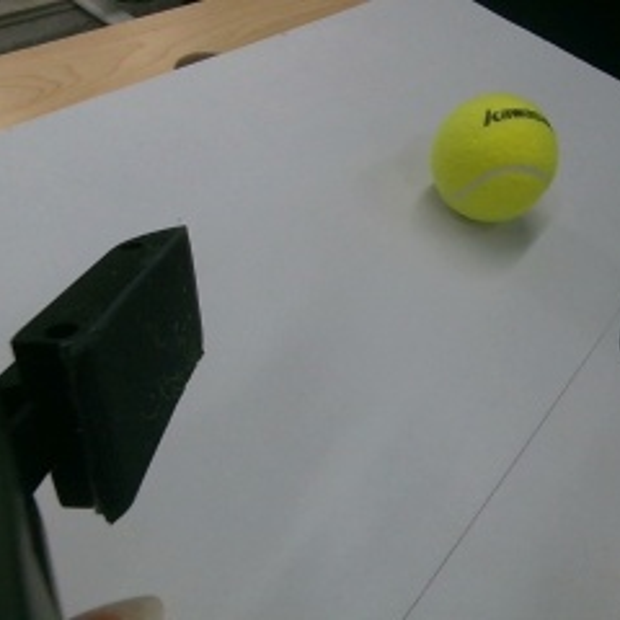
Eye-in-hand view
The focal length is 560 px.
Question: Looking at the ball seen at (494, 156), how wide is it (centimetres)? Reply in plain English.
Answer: The ball seen at (494, 156) measures 6.4 centimetres across.

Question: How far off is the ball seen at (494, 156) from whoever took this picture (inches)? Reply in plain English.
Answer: The ball seen at (494, 156) appears at a camera distance of 10.7 inches.

